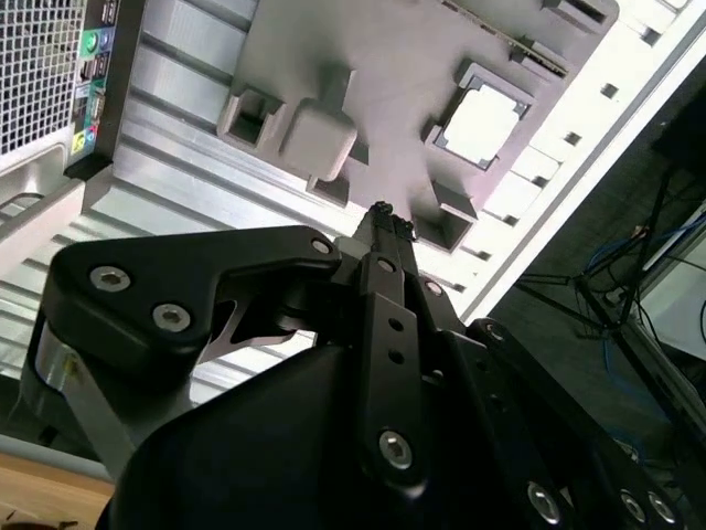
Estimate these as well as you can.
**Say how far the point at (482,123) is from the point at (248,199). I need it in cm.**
Approx. 19.6 cm.

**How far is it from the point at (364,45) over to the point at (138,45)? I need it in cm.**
Approx. 15.5 cm.

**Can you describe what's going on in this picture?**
A black robotic gripper with several metal screws reaches over a bright, ribbed metallic surface. Beyond it is a grey panel with raised blocky shapes and square openings, and at the upper left is a metal grille beside a strip of colourful ports. Dark flooring and loose cables show on the right.

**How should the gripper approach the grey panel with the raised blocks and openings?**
Move in slowly and gently, keeping the fingers from knocking against the raised parts.

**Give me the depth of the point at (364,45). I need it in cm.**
Approx. 30.1 cm.

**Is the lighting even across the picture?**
No, the pale surfaces are very bright and partly washed out, while the gripper and the floor on the right are dark.

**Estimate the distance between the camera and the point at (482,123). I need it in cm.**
Approx. 31.1 cm.

